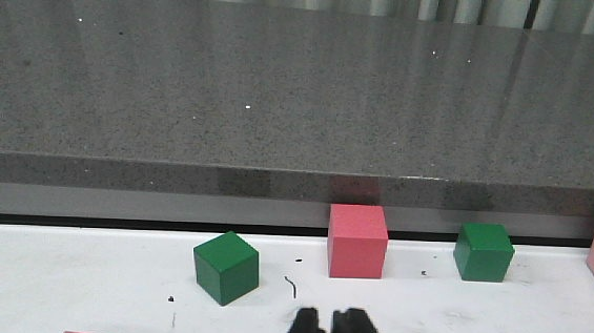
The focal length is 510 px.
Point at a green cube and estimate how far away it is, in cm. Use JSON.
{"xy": [227, 263], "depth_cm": 50.9}
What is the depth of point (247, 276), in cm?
53.1
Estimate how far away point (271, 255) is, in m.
0.60
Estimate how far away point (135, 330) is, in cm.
49.4
